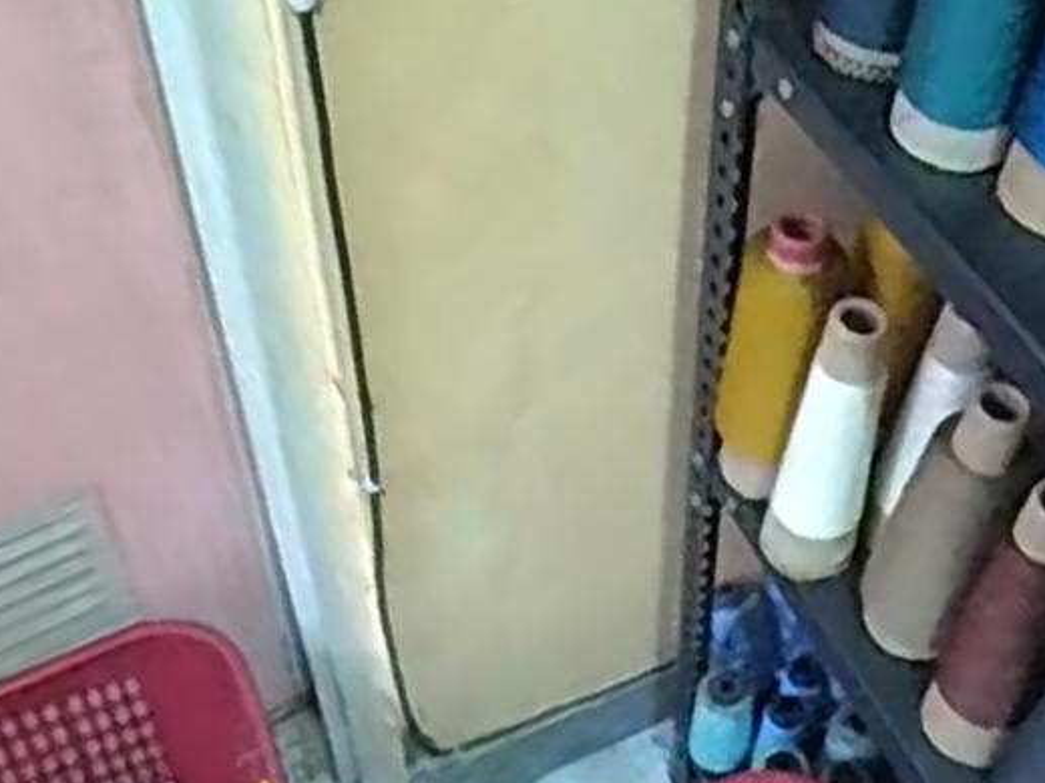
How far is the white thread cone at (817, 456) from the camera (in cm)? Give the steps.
Edges: (869, 299), (799, 583)
Actual size ≈ 19.0 cm
Size in pixels = √((869 − 799)² + (583 − 299)²) = 292 px
Focal length ≈ 1530 px
Distance = focal length × actual size ÷ size in pixels = 1530 × 19.0 ÷ 292 = 99.6 cm
